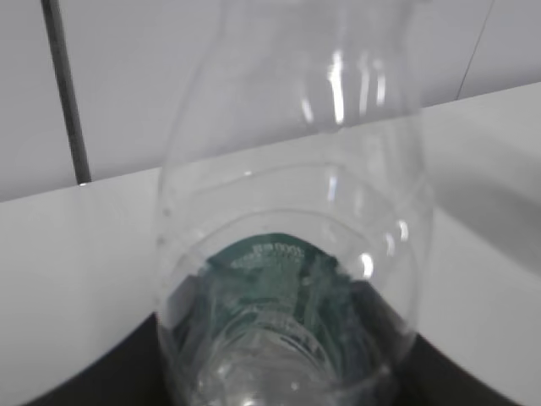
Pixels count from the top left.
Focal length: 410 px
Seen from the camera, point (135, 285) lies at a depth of 8 inches.
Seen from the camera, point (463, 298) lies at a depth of 9 inches.
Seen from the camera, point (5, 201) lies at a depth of 11 inches.
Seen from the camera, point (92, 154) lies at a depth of 11 inches.
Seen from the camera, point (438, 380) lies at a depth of 3 inches.
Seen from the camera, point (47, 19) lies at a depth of 9 inches.
